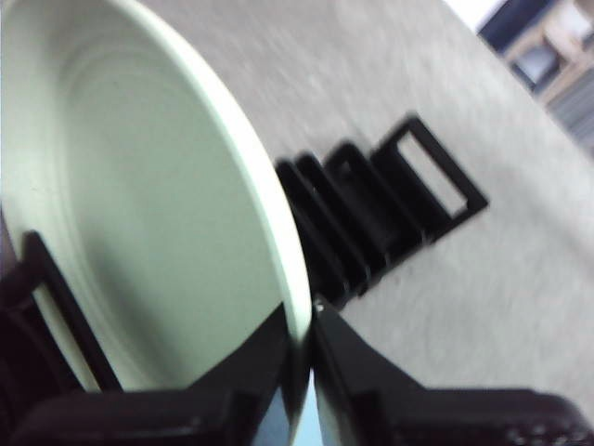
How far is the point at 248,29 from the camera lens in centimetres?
52.4

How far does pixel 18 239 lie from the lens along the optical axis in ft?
0.707

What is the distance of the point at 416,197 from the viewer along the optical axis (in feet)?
1.449

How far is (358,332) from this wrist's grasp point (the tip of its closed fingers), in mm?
234

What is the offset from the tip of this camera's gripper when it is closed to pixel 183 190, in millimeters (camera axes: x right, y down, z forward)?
(-44, -39, 20)

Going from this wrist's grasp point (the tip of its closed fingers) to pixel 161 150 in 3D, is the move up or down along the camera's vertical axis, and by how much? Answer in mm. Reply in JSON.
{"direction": "up", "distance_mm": 53}

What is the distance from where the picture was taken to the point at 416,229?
337 millimetres

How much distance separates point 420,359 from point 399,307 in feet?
0.157

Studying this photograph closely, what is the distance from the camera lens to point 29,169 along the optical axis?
20.5 centimetres

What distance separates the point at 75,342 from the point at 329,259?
6.08 inches

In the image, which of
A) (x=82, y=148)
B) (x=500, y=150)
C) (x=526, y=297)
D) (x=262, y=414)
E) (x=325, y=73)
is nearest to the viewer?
(x=262, y=414)

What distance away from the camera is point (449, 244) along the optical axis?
0.472 m

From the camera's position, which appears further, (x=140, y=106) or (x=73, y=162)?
(x=73, y=162)

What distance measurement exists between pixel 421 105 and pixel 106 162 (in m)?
0.529

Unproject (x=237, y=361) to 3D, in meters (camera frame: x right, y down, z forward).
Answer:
(-0.014, 0.029, 0.089)

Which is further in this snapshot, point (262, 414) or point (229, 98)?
point (229, 98)

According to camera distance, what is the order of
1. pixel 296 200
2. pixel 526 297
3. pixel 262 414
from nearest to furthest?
1. pixel 262 414
2. pixel 296 200
3. pixel 526 297

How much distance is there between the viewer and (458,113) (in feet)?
2.165

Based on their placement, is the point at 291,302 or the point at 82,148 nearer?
the point at 291,302

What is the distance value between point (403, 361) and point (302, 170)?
0.182 meters

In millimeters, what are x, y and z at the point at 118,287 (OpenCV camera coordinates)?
(-91, 31, 206)

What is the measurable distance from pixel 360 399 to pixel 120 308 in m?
0.174

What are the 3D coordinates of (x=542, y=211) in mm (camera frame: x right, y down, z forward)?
(346, -18, 615)

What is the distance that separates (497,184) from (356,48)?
282 mm

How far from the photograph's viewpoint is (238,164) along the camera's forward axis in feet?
0.326

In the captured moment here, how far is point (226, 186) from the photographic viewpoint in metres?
0.137

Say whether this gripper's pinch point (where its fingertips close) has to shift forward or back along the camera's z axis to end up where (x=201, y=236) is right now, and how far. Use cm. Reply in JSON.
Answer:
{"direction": "forward", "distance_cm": 2.1}
